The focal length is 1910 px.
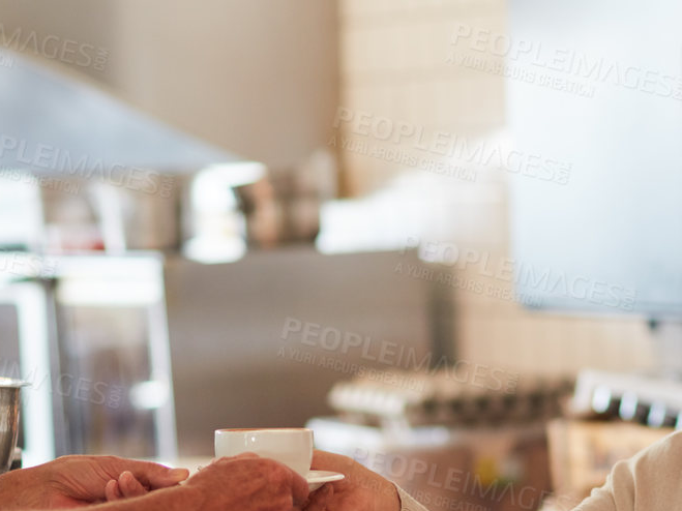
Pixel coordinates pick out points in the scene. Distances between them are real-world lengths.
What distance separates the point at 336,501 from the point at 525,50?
2631 millimetres

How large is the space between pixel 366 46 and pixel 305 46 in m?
0.22

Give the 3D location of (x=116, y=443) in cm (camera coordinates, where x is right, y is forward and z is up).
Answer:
(-67, 569, -56)

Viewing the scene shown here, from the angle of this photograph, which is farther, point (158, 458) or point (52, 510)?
point (158, 458)

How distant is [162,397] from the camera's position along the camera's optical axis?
18.1 feet

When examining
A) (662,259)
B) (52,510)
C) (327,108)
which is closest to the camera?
(52,510)

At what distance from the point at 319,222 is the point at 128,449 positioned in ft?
3.18

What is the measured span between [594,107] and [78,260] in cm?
176

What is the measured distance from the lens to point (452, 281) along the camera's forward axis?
5772 millimetres

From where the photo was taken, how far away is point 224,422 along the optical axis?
563 centimetres

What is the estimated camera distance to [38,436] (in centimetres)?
583

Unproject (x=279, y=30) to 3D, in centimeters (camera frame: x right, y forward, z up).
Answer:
(-20, 621, 72)

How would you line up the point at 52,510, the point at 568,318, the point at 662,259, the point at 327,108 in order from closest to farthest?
1. the point at 52,510
2. the point at 662,259
3. the point at 568,318
4. the point at 327,108

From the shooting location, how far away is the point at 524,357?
549cm

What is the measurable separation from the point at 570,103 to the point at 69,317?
5.70ft

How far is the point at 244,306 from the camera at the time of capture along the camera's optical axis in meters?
5.61

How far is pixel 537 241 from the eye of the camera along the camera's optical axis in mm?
4931

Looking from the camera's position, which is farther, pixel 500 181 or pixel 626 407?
pixel 500 181

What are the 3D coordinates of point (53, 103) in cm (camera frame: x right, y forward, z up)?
(-93, 624, 49)

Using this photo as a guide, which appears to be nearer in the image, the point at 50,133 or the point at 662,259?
the point at 662,259

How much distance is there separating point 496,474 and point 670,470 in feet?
7.84

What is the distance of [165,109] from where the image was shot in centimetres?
610

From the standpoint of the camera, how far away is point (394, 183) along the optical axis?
5.96 metres
